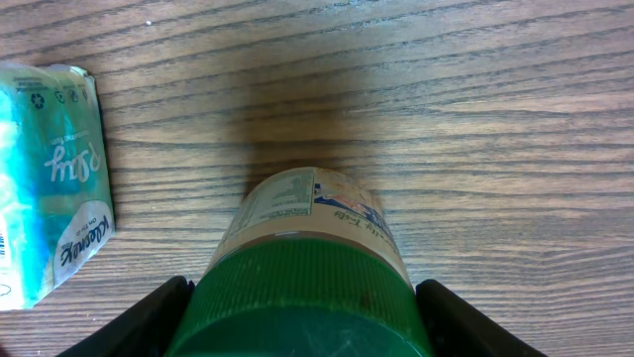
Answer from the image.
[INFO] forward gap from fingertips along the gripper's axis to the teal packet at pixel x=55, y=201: 2.0 centimeters
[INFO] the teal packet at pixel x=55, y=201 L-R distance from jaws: 8.5 centimeters to the left
